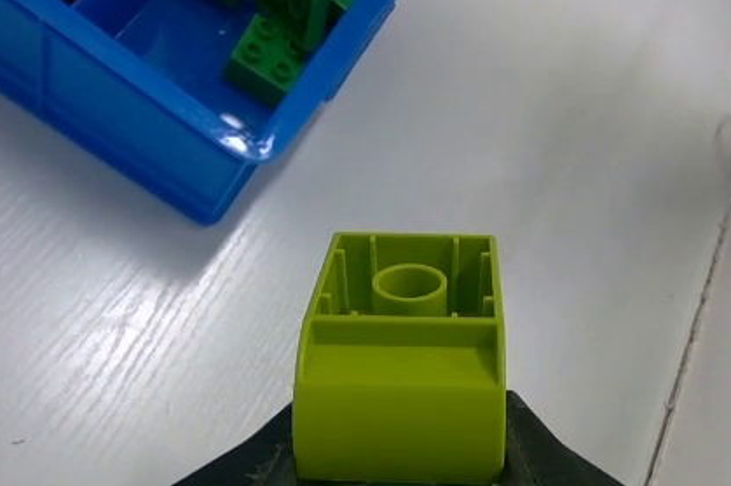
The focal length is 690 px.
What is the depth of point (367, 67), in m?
0.389
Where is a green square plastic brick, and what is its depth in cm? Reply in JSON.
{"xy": [398, 392], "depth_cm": 10.0}
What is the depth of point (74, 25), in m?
0.231
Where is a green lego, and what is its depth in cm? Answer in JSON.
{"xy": [267, 61], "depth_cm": 33.6}
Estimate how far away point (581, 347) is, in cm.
42.3
